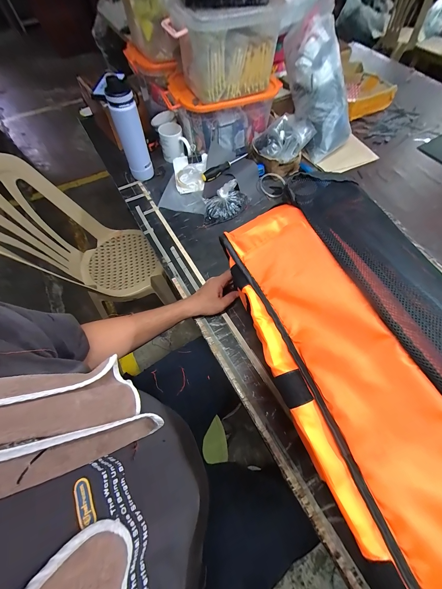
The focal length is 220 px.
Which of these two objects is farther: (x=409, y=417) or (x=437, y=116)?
(x=437, y=116)

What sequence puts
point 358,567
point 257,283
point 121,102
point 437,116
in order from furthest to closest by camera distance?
1. point 437,116
2. point 121,102
3. point 358,567
4. point 257,283

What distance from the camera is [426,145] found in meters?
0.846

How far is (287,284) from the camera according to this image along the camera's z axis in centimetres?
30.2

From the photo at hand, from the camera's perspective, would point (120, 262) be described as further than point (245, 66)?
Yes

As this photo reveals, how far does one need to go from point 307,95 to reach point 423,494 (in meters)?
1.000

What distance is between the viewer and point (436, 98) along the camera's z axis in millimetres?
1002

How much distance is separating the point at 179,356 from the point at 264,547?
0.403 metres

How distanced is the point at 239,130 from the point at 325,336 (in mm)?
805

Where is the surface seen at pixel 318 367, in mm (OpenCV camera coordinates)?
(118, 88, 272)

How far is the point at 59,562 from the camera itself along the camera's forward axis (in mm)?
149

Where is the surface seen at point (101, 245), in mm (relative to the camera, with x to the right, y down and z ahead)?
(-579, -237, 1092)

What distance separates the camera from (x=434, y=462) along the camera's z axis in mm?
199

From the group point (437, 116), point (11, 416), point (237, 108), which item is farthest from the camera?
point (437, 116)

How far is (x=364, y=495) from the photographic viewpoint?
22.0 cm

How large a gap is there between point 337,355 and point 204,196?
25.35 inches

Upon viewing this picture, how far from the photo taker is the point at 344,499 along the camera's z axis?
222 mm

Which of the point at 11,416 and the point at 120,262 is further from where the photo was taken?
the point at 120,262

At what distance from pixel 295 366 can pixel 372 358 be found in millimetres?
84

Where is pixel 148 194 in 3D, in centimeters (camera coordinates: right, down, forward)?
(-24.7, -34.3, 76.7)

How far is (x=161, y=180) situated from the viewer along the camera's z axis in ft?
2.661

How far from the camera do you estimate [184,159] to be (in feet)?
2.591

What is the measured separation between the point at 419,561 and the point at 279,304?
0.841 feet
